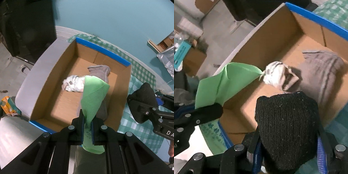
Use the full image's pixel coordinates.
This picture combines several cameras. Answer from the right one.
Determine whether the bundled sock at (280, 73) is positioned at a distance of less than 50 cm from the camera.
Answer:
Yes.
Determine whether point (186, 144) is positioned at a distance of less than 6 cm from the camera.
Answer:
No.
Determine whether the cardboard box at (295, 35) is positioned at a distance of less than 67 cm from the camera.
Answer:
Yes.
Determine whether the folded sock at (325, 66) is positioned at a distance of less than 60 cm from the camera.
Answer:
Yes.
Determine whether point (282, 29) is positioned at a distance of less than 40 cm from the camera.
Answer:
Yes.
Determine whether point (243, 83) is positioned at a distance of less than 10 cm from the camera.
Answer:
No.
